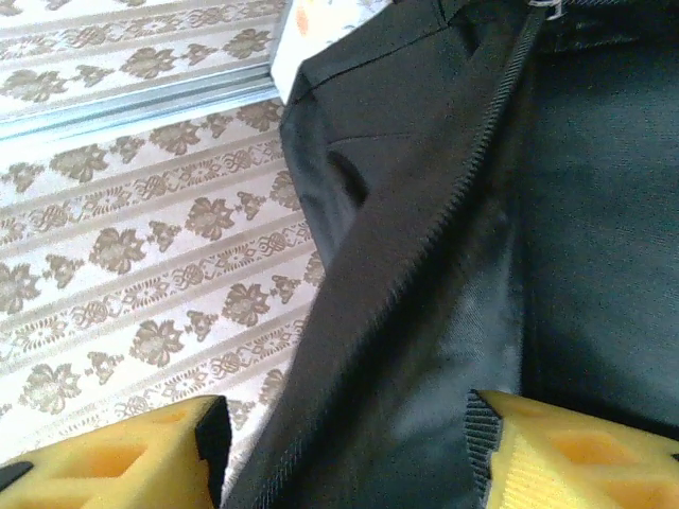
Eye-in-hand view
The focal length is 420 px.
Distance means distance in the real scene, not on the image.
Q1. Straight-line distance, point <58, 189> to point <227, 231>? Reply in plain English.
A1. Approximately 23.3 centimetres.

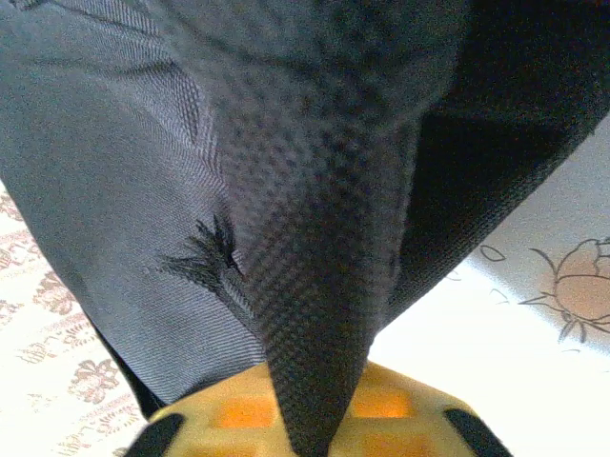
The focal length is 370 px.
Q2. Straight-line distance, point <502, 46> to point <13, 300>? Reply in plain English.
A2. Approximately 65.4 centimetres.

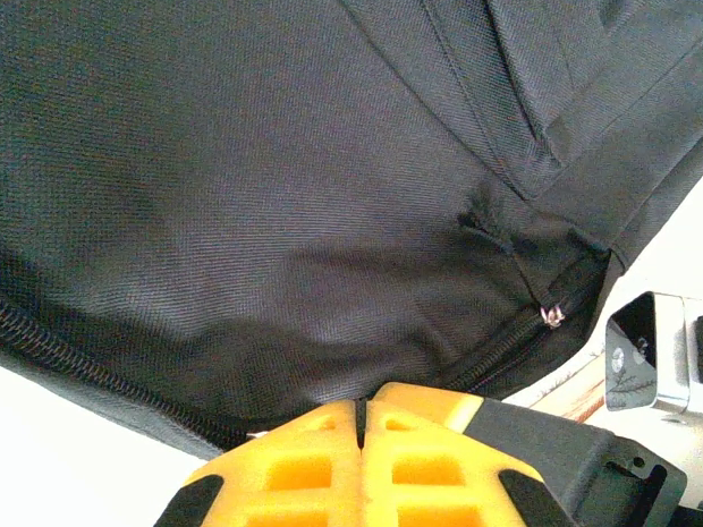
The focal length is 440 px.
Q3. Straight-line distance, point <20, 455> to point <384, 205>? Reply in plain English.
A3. Approximately 18.9 centimetres.

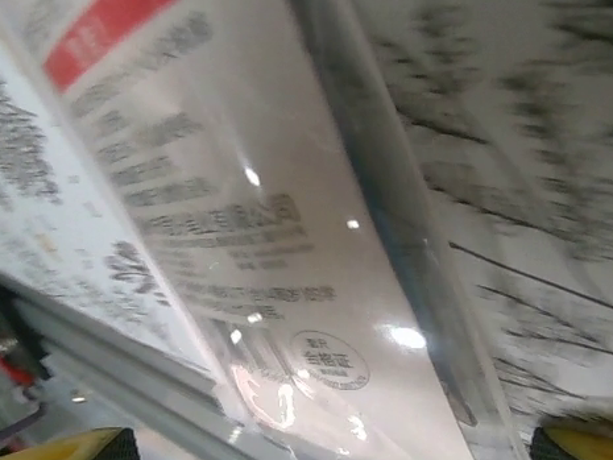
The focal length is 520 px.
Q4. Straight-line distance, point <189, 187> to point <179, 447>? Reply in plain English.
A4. Approximately 17.3 centimetres.

